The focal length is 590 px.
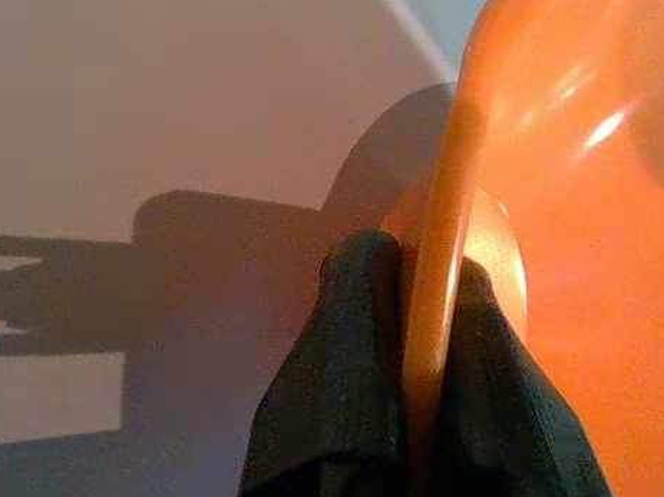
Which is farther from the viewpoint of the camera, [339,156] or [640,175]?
[640,175]

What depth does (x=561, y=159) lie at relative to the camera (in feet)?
0.587

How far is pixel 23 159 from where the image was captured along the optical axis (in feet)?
0.295

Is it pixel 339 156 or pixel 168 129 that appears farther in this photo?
pixel 339 156

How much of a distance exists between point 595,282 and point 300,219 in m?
0.120

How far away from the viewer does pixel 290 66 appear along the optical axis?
0.130m

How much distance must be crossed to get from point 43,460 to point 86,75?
0.202 feet

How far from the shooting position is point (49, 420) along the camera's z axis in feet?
0.285

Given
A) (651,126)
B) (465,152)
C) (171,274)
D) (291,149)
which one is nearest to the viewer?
(465,152)

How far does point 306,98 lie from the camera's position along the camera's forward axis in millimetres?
132

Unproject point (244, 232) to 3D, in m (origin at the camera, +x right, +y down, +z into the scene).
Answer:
(-0.017, -0.003, 0.113)

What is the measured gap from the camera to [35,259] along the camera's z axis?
0.294 ft

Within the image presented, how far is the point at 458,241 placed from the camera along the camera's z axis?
7.1 centimetres

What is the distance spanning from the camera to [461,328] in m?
0.070

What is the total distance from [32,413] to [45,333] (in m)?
0.011

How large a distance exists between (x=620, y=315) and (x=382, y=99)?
0.375 feet

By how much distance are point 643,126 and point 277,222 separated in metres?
0.129

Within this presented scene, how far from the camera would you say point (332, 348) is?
6.6cm

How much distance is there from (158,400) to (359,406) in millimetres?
47

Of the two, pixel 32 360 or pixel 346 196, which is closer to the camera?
pixel 32 360

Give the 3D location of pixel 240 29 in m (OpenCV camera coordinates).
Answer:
(-0.019, -0.047, 0.123)

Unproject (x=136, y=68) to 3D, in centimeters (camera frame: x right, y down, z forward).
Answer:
(-3.5, -3.3, 10.6)

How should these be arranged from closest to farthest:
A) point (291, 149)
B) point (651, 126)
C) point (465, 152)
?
point (465, 152) → point (291, 149) → point (651, 126)
